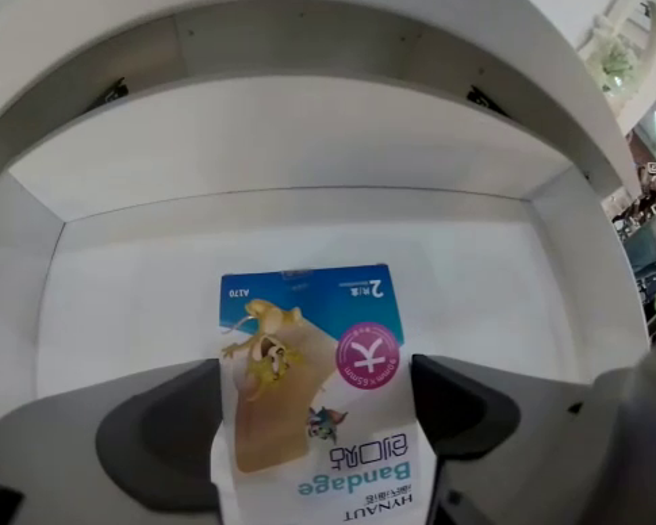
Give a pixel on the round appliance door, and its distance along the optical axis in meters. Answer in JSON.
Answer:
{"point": null, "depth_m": null}
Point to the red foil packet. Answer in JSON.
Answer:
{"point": null}
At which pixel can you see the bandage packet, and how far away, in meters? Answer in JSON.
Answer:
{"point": [305, 315], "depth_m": 0.094}
